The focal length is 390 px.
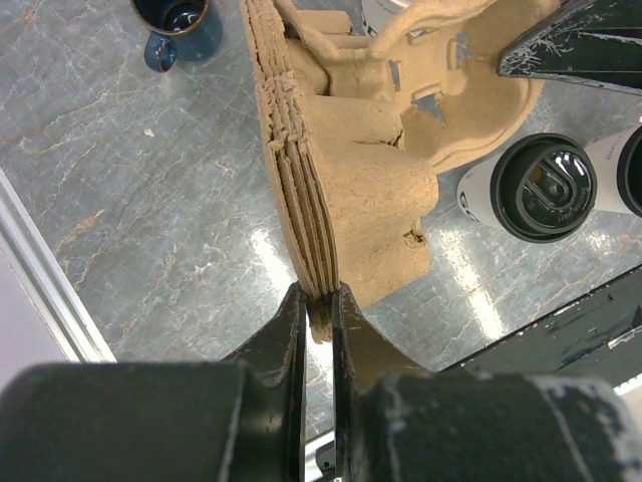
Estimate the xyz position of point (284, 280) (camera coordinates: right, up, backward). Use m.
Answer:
(-0.046, -0.041, -0.425)

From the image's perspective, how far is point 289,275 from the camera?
16.77 inches

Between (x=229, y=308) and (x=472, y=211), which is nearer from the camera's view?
(x=472, y=211)

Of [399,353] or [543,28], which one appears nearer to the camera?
[399,353]

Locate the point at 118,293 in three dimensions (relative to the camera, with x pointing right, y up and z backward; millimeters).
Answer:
(-221, -54, -415)

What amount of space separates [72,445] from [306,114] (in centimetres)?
12.1

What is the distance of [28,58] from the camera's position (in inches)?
15.33

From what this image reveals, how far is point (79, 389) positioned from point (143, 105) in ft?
1.42

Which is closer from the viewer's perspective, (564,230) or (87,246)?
(564,230)

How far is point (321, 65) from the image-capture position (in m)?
0.20

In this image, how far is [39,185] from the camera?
1.314ft

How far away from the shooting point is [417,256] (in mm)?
168

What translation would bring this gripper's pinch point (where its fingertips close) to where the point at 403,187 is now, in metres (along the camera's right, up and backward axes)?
(0.029, 0.038, 0.011)

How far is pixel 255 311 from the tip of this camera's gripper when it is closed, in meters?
0.29

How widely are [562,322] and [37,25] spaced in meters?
0.64

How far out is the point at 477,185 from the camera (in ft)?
1.17

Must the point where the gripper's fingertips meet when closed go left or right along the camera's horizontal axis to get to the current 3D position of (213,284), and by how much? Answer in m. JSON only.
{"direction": "left", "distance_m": 0.120}

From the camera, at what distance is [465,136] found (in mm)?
242

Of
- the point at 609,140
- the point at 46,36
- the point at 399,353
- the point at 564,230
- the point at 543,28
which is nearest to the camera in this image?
the point at 399,353

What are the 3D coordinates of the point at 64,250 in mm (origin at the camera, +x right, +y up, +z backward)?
(-274, -9, -408)

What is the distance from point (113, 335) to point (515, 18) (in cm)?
44.8

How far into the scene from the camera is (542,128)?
0.43 m

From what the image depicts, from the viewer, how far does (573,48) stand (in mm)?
198

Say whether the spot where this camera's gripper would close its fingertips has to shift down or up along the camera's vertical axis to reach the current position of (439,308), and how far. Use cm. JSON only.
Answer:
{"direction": "down", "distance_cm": 5.5}

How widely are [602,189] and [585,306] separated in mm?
162

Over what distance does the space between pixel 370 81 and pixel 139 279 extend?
331 millimetres

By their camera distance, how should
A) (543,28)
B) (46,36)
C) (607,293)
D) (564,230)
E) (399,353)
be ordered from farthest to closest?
(607,293) > (46,36) > (564,230) > (543,28) > (399,353)
